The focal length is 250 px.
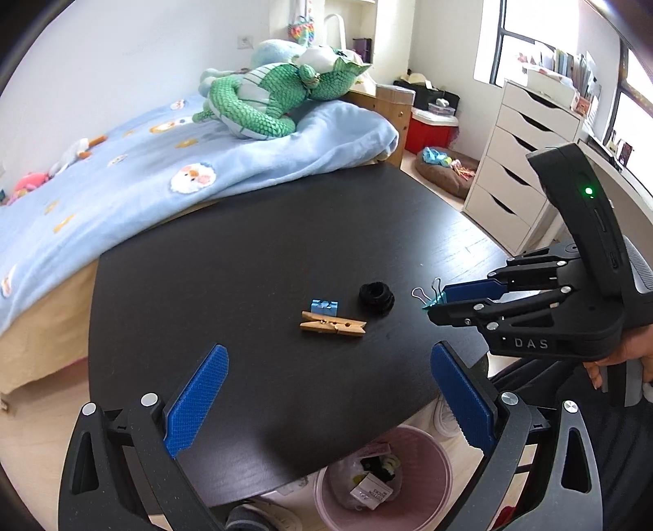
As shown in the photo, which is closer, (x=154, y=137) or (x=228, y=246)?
(x=228, y=246)

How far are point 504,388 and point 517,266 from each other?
28.3 centimetres

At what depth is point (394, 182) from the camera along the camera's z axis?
0.428 m

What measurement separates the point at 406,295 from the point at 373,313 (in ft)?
0.153

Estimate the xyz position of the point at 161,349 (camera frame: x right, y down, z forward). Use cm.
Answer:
(-17.5, 7.5, 21.1)

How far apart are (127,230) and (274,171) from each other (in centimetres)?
27.5

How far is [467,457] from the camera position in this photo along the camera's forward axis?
1.411 feet

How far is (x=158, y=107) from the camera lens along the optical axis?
0.864m

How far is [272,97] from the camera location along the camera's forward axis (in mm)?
411

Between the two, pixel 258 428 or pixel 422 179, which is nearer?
pixel 258 428

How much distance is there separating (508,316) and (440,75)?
188.3cm

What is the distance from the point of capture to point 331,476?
15.36 inches

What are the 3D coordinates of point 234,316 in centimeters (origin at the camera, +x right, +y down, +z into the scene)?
(-9.7, 4.1, 24.3)

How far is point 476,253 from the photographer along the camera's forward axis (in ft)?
1.042

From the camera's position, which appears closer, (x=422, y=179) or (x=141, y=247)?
(x=141, y=247)

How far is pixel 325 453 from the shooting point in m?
0.164

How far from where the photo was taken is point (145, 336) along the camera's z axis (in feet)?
0.713
